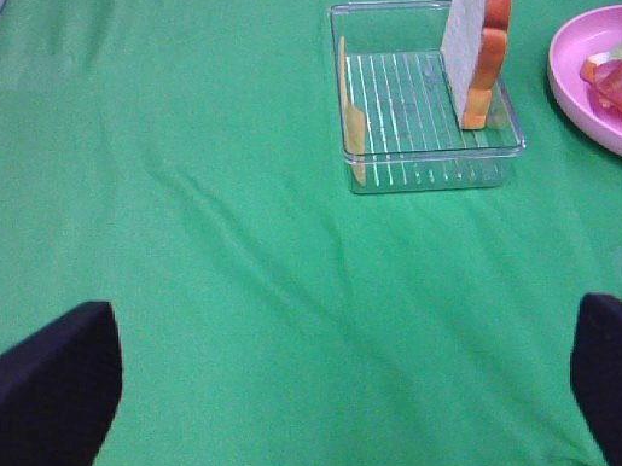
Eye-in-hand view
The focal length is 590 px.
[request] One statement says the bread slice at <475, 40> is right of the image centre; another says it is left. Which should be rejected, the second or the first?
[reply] The second
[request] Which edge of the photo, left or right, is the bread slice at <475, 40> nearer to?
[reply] Right
